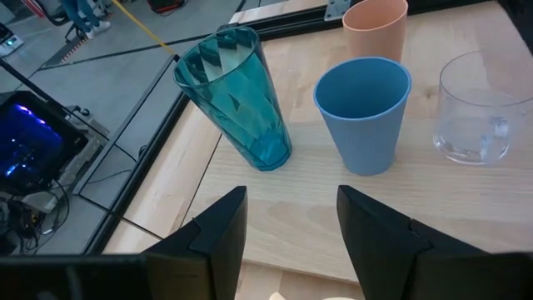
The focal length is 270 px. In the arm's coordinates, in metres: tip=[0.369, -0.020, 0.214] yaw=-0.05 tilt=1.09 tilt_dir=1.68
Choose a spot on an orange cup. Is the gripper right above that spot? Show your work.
Orange cup: pixel (375, 20)
Spot straight below the gripper: below the image
Offset right in the image ≈ 0.115 m
Offset up in the image ≈ 0.328 m
Image right, in the arm's axes = (cos(yaw), sin(yaw)) = (cos(-0.05), sin(-0.05)) = (0.999, -0.050)
Image up, in the arm's axes = (-sin(yaw), cos(yaw)) = (0.050, 0.999)
Move = offset right * image right + offset up * image up = 0.115 * (0.999, -0.050) + 0.328 * (0.050, 0.999) = (0.131, 0.322) m
New position = tip + move = (0.369, -0.020) + (0.131, 0.322) = (0.500, 0.302) m
Distance to move = sqrt(0.131^2 + 0.322^2) = 0.348 m
Lined up (within 0.02 m)? 0.348 >= 0.02, so no
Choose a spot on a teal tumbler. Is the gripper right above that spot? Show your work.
Teal tumbler: pixel (239, 100)
Spot straight below the gripper: below the image
Offset right in the image ≈ -0.053 m
Offset up in the image ≈ 0.145 m
Image right, in the arm's axes = (cos(yaw), sin(yaw)) = (cos(-0.05), sin(-0.05)) = (0.999, -0.050)
Image up, in the arm's axes = (-sin(yaw), cos(yaw)) = (0.050, 0.999)
Move = offset right * image right + offset up * image up = -0.053 * (0.999, -0.050) + 0.145 * (0.050, 0.999) = (-0.046, 0.148) m
New position = tip + move = (0.369, -0.020) + (-0.046, 0.148) = (0.323, 0.128) m
Distance to move = sqrt((-0.046)^2 + 0.148^2) = 0.155 m
Lined up (within 0.02 m)? 0.155 >= 0.02, so no
